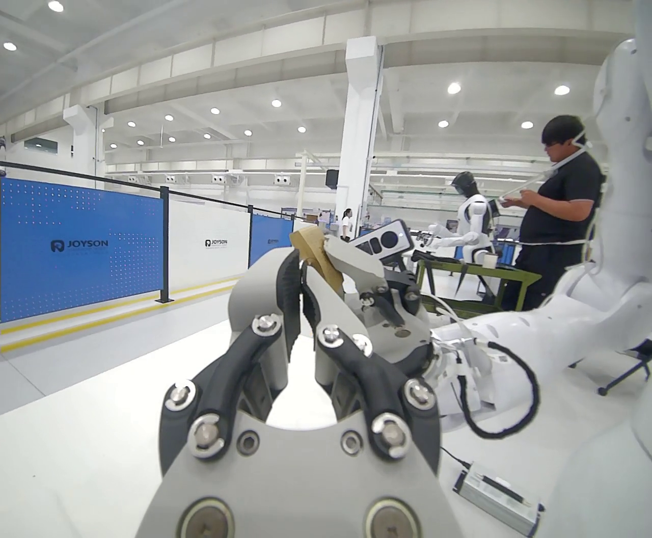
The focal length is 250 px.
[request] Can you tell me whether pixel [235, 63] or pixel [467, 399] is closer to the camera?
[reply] pixel [467, 399]
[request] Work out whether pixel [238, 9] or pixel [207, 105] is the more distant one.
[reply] pixel [207, 105]
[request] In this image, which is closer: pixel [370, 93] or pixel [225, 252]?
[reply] pixel [225, 252]
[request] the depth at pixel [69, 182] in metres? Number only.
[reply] 1.70
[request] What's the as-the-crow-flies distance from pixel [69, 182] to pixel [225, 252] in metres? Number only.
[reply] 1.78
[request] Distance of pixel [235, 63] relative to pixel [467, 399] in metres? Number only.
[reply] 5.98
